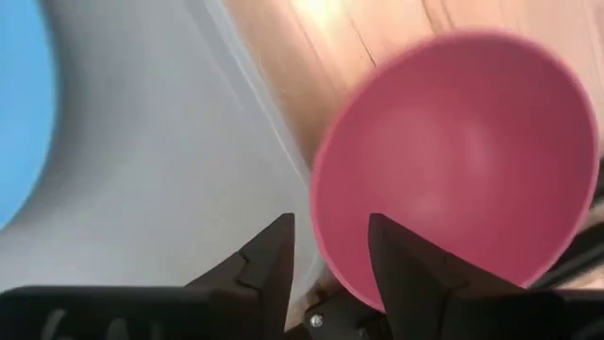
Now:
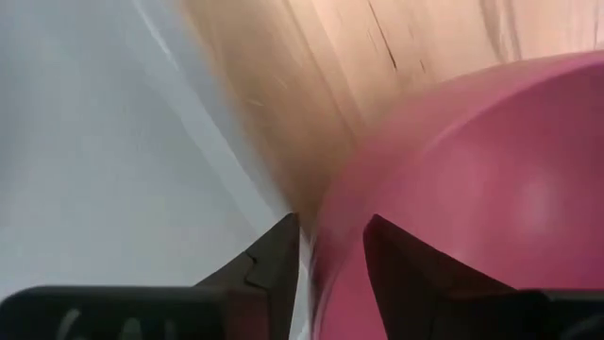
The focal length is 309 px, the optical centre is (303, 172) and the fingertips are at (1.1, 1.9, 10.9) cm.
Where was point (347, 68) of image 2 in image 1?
[341, 62]
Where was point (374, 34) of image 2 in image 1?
[358, 44]
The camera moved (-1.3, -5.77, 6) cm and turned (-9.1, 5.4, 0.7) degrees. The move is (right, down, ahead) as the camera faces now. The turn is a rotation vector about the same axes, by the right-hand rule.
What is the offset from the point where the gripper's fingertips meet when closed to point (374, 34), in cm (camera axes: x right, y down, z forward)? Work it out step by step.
In image 1: (358, 44)
Lens distortion: small
Corrected for the turn = (358, 44) rotated by (9.1, -5.4, -0.7) degrees = (330, -17)
Parallax in y = -17 - 34 = -51 px
Pixels from centre = -17 - 172 = -189 px
Depth = (focal length * move down - pixels from centre * move ahead) / parallax = (309 * (-5.77) - (-189) * 6) / (-51) = (-1782.93 - (-1134)) / (-51) = -648.93 / (-51) = 12.7 cm
Right of the camera = (x - centre x) * depth / focal length = (374 - 303) * 12.7 / 309 = 2.9 cm
Down from the camera = (y - centre y) * depth / focal length = (34 - 172) * 12.7 / 309 = -5.7 cm
From the fingertips = (right, down, depth) - fingertips = (2.9, -5.7, 12.7) - (1.1, 1.9, 10.9) = (1.8, -7.6, 1.8) cm
Would closing now pinch that exact spot? no
